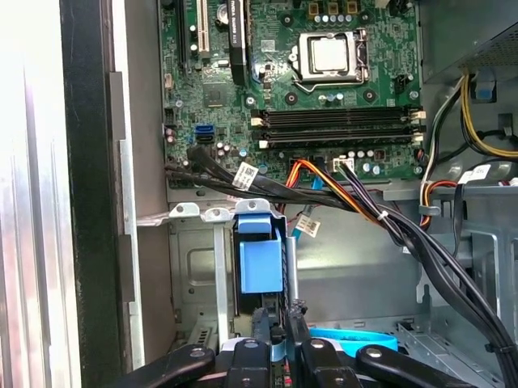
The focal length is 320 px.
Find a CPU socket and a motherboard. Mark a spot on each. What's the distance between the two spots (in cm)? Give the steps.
CPU socket: pixel (332, 58), depth ~ 30.0 cm
Motherboard: pixel (276, 82), depth ~ 30.2 cm
Offset in the image plane ~ 5.7 cm
Depth offset = 30.2 - 30.0 = 0.2 cm
Distance = sqrt(offset in the image plane**2 + depth offset**2) = sqrt(5.7**2 + 0.2**2) = 5.7 cm
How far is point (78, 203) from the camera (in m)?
0.142
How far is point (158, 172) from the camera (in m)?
0.271
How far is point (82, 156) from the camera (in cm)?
14.2
